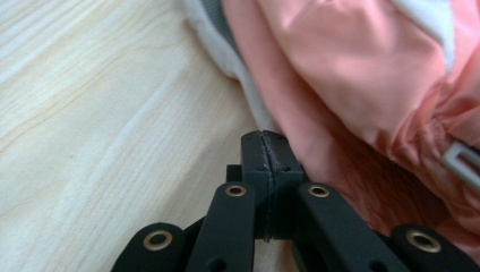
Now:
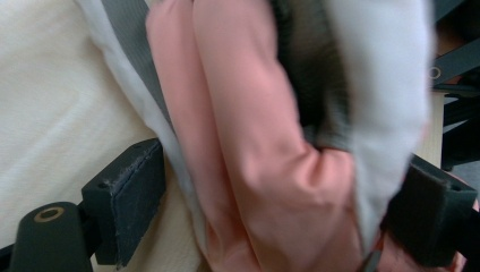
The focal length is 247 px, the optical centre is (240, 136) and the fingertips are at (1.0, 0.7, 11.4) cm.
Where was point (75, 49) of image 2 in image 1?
[173, 34]
